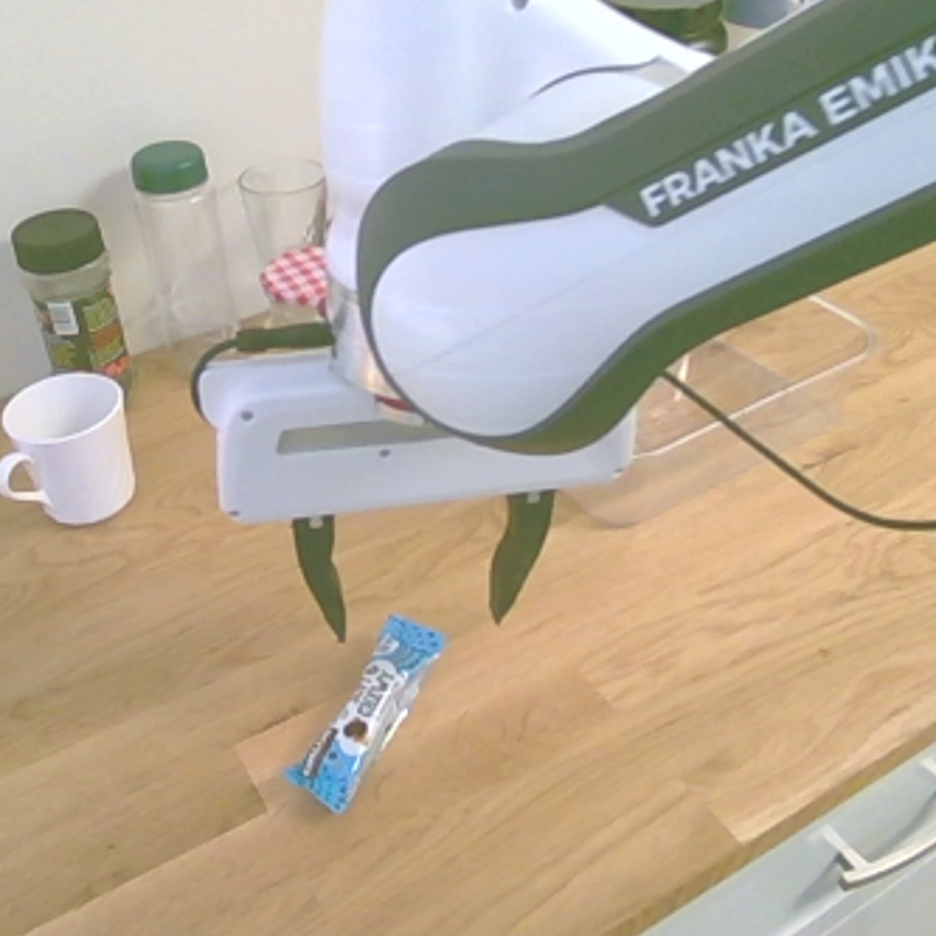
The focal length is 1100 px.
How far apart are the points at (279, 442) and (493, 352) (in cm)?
20.8
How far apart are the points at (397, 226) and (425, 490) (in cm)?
22.4
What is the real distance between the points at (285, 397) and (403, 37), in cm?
16.7
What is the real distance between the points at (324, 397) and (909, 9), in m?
0.296
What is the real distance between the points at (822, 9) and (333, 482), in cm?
31.5
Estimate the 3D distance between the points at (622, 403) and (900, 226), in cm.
8.8
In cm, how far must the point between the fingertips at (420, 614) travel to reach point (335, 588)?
6.0
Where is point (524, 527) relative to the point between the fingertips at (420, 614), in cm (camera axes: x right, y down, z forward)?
5.2, -5.1, -4.3
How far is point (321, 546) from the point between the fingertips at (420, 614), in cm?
8.5
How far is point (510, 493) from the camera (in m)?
0.543
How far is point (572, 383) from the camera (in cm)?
30.8
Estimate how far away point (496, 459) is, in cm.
51.9
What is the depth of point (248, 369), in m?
0.487
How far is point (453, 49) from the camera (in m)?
0.379
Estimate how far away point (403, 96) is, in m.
0.388
